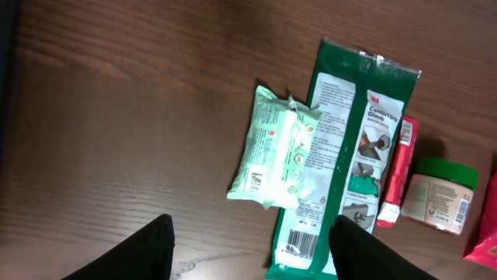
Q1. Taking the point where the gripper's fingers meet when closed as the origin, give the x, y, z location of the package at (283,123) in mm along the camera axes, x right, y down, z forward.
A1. (37, -52, 182)

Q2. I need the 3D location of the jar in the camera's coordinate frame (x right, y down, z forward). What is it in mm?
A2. (235, 50, 302)

